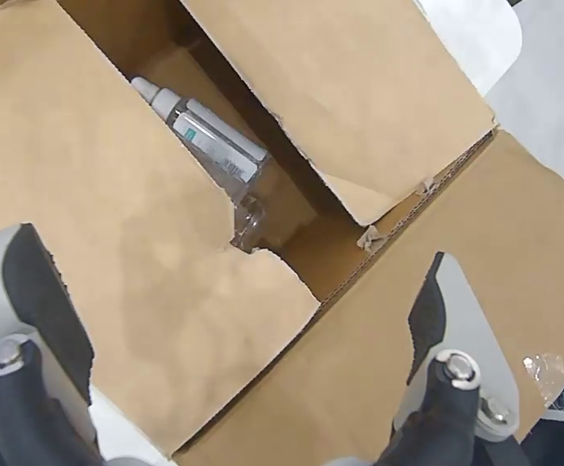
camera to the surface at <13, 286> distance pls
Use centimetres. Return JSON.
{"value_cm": 8.2}
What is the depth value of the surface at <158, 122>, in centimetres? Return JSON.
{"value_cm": 19.5}
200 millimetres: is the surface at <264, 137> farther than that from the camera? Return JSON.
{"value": true}
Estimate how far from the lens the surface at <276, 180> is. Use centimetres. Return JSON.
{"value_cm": 39.2}
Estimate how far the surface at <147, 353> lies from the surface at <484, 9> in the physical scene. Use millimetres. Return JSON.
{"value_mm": 549}
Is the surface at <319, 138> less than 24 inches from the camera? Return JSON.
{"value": true}
